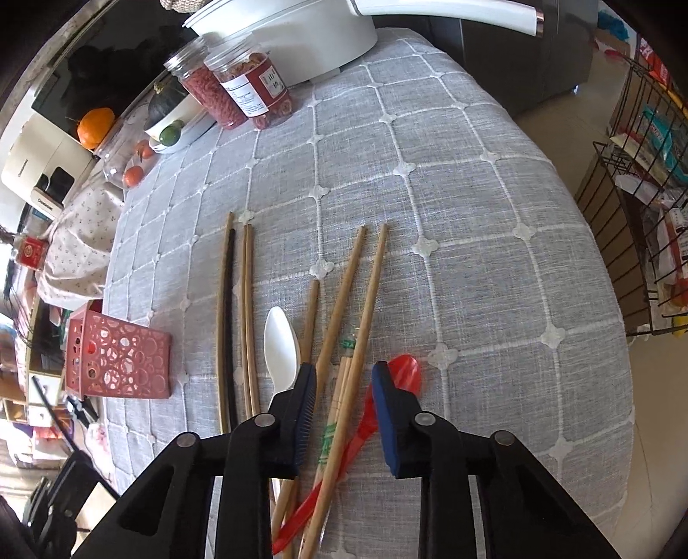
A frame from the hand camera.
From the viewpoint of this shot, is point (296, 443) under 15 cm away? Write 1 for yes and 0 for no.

1

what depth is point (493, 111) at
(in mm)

167 mm, roughly.

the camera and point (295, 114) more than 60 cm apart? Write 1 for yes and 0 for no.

0

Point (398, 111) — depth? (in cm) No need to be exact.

It's roughly 20 cm from the lens.

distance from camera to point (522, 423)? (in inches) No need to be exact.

Its depth is about 5 in.

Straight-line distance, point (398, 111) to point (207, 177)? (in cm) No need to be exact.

About 23 cm.

